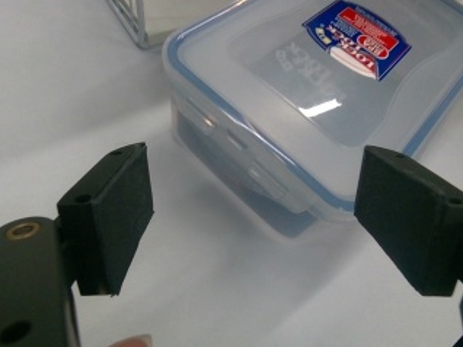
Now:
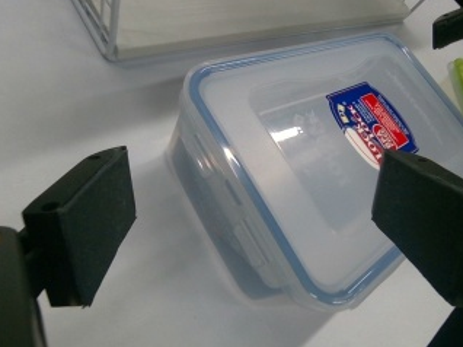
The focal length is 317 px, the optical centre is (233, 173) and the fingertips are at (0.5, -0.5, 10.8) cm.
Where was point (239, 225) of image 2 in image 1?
[252, 166]
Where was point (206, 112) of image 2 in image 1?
[191, 76]
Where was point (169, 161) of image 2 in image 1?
[176, 136]
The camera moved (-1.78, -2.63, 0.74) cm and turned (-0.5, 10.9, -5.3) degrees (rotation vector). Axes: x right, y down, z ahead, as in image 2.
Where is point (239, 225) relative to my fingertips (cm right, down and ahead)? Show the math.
Match in image 1: (252, 166)
Lens distortion: small
Corrected for the turn = (252, 166) rotated by (0.5, -10.9, 5.3) degrees = (192, 162)
Parallax in y = 162 − 225 = -63 px
Pixels from centre = 162 − 173 = -11 px
Depth = (focal length × move down − pixels from centre × move ahead) / parallax = (317 × (-2.63) − (-11) × 0.74) / (-63) = (-833.71 − (-8.14)) / (-63) = -825.57 / (-63) = 13.1 cm
Right of the camera = (x − centre x) × depth / focal length = (239 − 233) × 13.1 / 317 = 0.2 cm
Down from the camera = (y − centre y) × depth / focal length = (225 − 173) × 13.1 / 317 = 2.1 cm
From the fingertips = (right, down, depth) − fingertips = (0.2, 2.1, 13.1) − (0.5, -0.5, 10.8) = (-0.3, 2.6, 2.3) cm
Between the fingers? no
